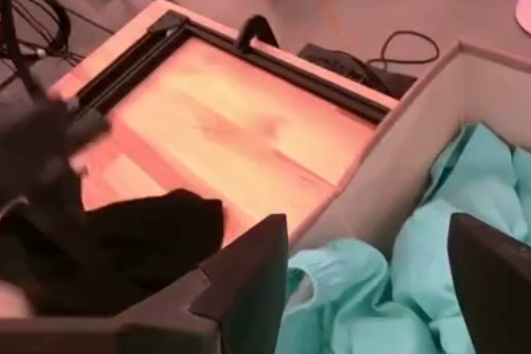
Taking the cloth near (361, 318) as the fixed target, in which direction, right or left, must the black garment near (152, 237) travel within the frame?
Right.
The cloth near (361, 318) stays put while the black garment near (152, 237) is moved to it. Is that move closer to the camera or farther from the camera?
Closer.
